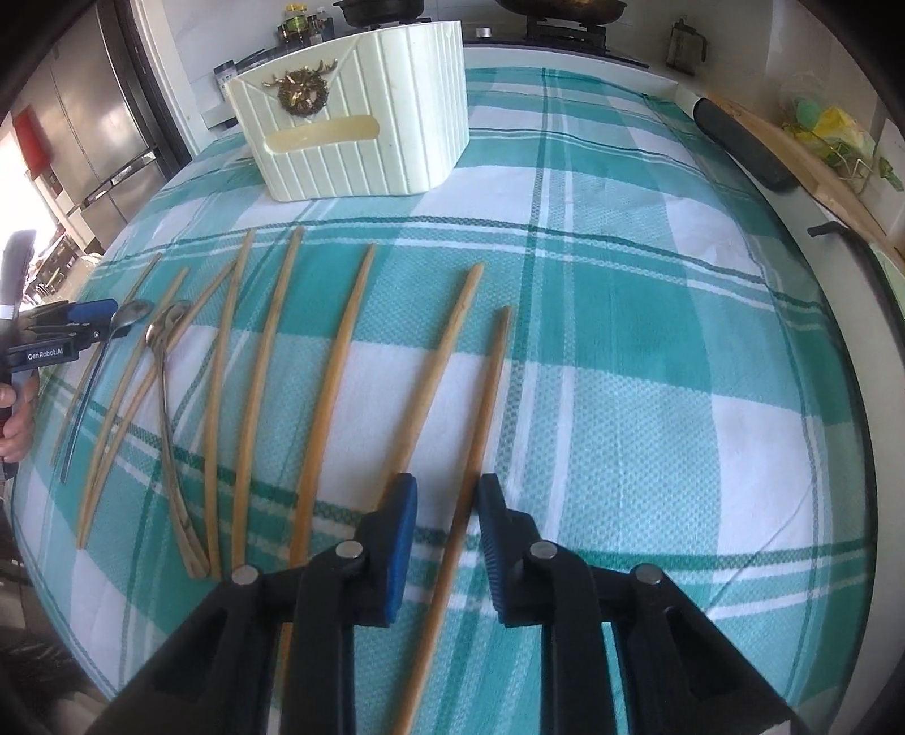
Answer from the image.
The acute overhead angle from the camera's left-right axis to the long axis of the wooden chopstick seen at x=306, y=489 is 82°.
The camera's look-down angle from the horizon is 59°.
